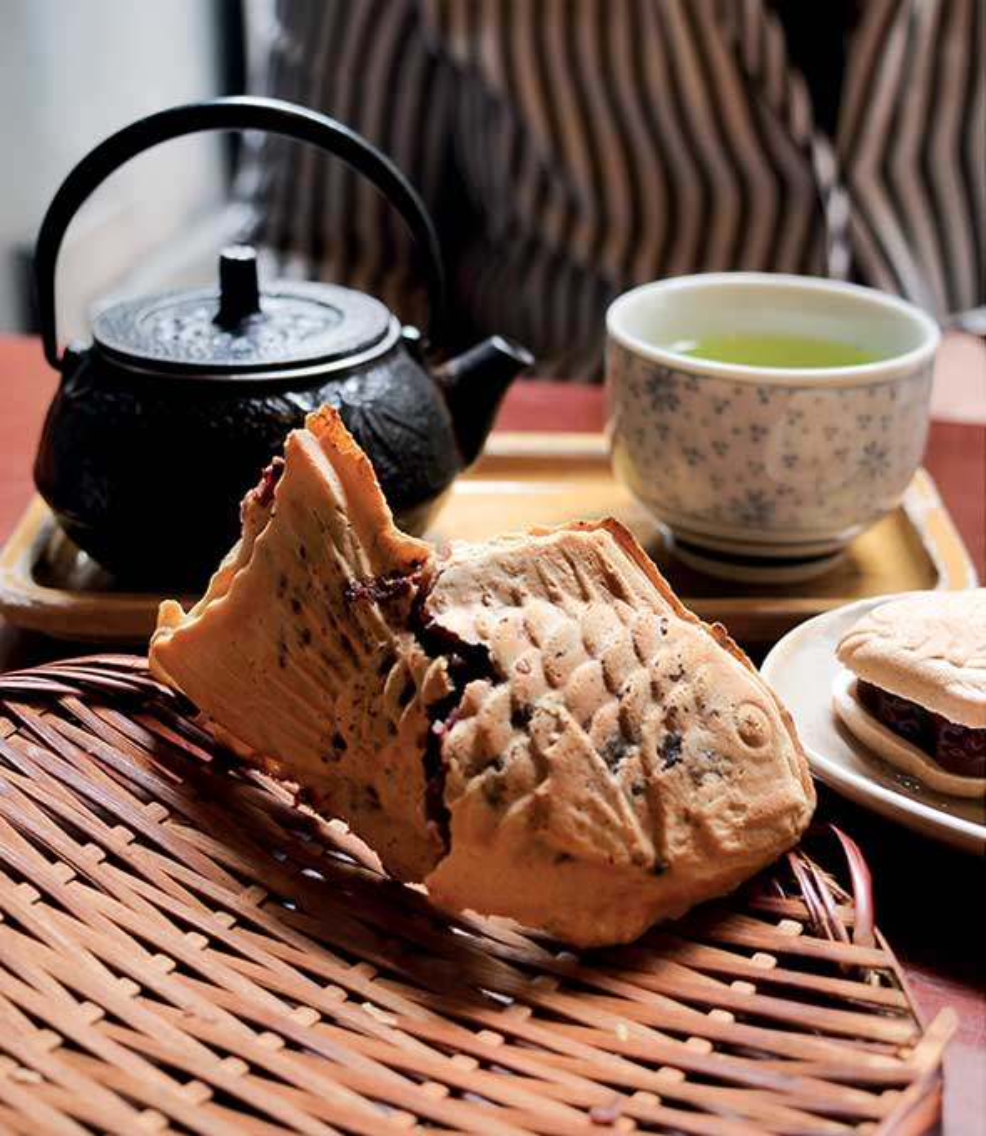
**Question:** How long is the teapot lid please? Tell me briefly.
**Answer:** Probably 9.4 cm.

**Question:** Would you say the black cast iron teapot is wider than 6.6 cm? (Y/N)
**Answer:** Y

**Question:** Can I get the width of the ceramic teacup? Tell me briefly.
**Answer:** roughly 9.9 cm

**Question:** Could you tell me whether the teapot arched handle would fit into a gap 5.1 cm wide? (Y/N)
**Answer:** N

